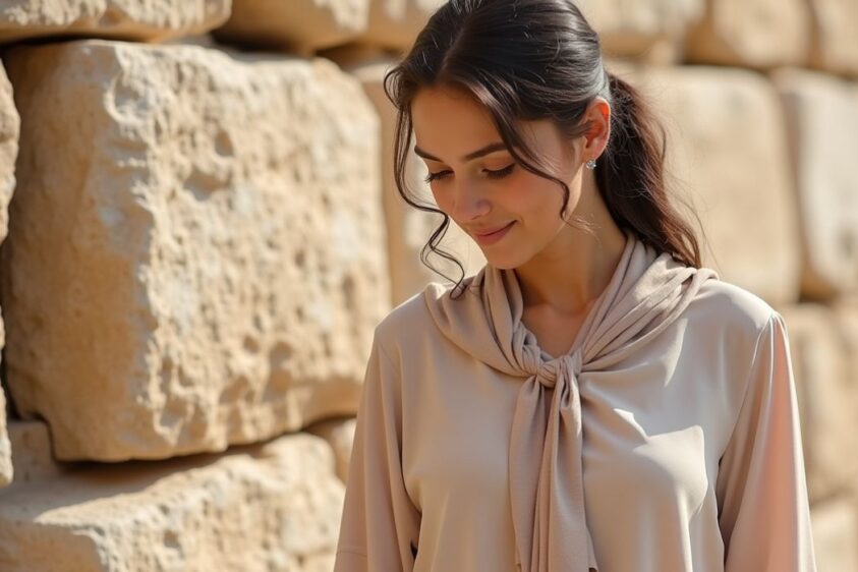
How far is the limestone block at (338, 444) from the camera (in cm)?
322.3
